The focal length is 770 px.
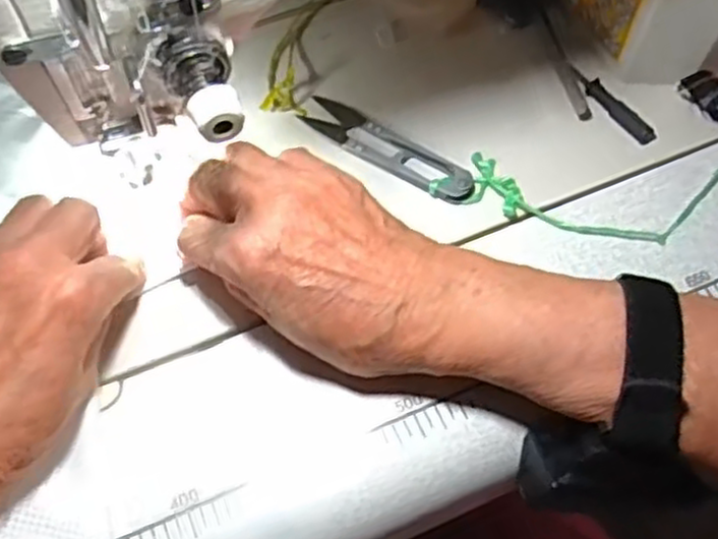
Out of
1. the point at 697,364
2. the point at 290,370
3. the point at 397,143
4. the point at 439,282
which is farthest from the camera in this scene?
the point at 397,143

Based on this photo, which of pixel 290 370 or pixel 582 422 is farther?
pixel 290 370

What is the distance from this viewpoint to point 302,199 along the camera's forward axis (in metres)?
0.309

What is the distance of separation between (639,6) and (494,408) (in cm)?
20.9

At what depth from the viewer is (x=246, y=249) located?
11.69 inches

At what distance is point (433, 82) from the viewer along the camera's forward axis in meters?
0.416

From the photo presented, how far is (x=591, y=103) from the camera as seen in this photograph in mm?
404

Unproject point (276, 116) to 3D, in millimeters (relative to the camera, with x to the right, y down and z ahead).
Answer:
(-44, -80, 402)

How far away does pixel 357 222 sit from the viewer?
314mm

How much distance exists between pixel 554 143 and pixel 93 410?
25.7 cm

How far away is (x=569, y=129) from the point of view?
0.397 metres

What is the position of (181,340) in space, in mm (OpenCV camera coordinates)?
(-80, 32, 345)

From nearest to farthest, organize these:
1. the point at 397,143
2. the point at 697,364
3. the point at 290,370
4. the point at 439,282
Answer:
1. the point at 697,364
2. the point at 439,282
3. the point at 290,370
4. the point at 397,143

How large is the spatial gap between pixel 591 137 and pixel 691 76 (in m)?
0.062

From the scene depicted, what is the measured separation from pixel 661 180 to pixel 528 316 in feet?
0.474

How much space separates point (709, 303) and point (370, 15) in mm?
246

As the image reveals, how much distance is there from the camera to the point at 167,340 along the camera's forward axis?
0.344 m

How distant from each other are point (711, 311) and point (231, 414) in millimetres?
196

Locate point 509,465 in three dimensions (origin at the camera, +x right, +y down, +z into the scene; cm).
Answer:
(6.4, 8.4, 32.7)

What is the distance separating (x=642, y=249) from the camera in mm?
363

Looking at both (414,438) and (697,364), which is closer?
(697,364)

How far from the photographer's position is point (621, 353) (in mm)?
283
